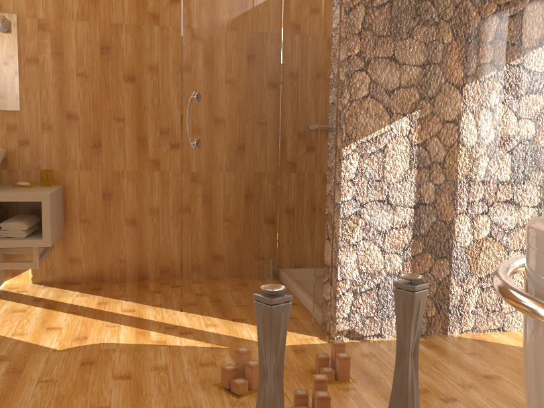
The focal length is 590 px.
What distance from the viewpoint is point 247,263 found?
339 centimetres

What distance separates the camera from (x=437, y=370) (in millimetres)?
2268

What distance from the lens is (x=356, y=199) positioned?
2489mm

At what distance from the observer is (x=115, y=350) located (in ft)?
7.91

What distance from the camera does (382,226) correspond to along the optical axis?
2.53 metres

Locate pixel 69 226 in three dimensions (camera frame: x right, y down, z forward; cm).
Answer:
(-117, 13, 347)

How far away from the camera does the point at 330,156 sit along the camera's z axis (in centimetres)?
250

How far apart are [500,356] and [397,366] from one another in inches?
34.0

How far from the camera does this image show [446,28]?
2.48 meters

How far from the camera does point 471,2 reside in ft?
8.18

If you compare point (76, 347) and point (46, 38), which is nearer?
point (76, 347)

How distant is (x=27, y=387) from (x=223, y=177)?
4.69ft

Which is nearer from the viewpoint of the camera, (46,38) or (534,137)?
(534,137)

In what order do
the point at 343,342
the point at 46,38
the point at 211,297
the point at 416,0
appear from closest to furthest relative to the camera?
the point at 343,342
the point at 416,0
the point at 211,297
the point at 46,38

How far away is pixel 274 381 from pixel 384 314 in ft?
3.58

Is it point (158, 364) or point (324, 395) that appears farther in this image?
point (158, 364)

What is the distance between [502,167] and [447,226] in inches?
14.2

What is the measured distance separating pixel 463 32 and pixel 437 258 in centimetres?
97

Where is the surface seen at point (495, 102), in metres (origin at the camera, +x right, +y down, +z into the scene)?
(0.97, -0.44, 2.57)

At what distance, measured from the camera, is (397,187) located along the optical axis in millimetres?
2519

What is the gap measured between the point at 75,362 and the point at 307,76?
7.15ft

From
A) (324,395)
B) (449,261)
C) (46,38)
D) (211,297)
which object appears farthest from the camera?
(46,38)

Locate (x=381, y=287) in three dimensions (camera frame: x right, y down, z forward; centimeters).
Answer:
(47, 36, 256)
